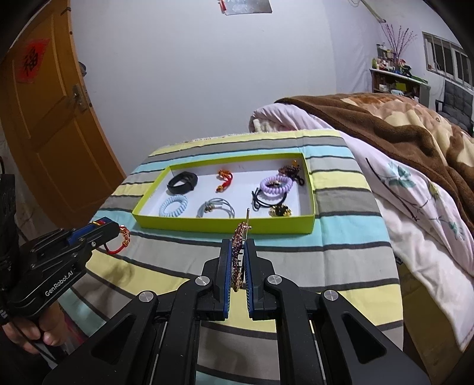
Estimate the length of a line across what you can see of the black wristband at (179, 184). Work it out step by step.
True size ≈ 6.1 cm
Endpoints: (169, 190), (197, 176)
Size in the image = √((197 − 169)² + (190 − 176)²) = 31 px
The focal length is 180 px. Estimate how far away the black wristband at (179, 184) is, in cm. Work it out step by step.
Distance from the camera = focal length × true size ÷ size in the image = 180 × 6.1 ÷ 31 = 35.4 cm
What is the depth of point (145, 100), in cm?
107.5
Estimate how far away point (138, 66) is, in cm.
89.6
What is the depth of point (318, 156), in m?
0.332
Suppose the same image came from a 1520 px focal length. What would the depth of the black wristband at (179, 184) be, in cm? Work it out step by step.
Distance from the camera = focal length × true size ÷ size in the image = 1520 × 6.1 ÷ 31 = 299.1 cm
